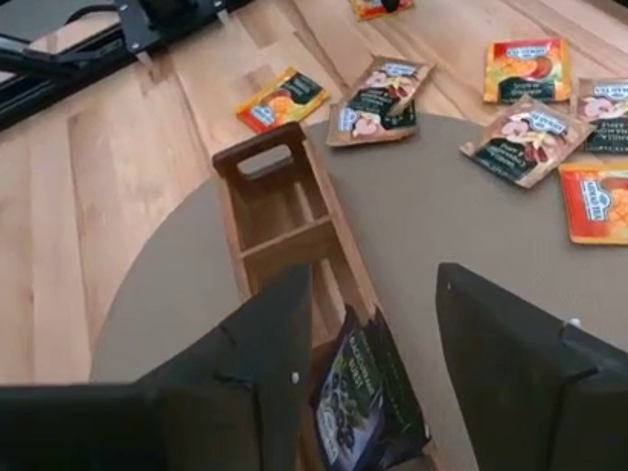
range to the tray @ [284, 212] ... 0.385 m
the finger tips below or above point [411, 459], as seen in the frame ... above
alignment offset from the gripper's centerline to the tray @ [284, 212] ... 0.049 m left, then 0.089 m down
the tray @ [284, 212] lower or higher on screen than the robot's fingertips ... higher
